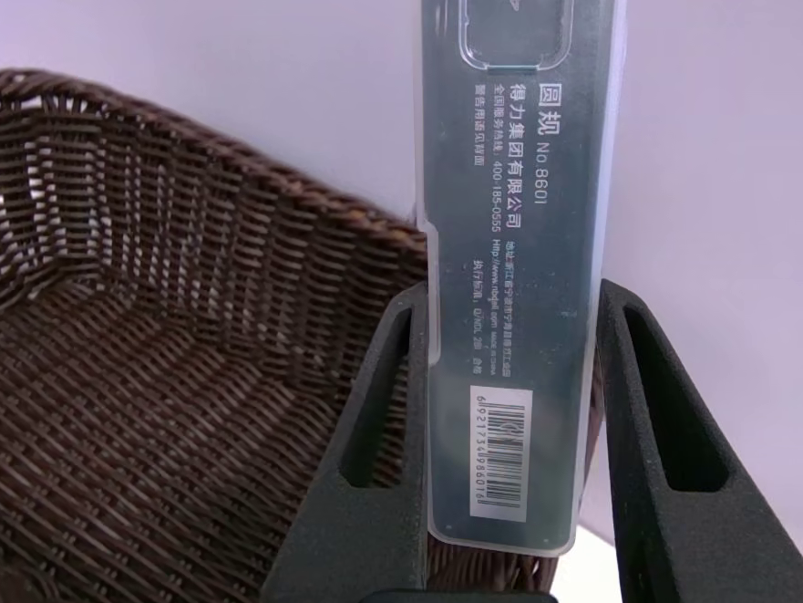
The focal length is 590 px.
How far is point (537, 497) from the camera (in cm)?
11.8
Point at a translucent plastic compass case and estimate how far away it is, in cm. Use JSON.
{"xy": [519, 58], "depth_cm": 8.8}
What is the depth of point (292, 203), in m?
0.252
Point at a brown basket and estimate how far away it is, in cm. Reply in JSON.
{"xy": [135, 286], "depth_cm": 30.7}
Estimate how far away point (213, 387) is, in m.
0.277
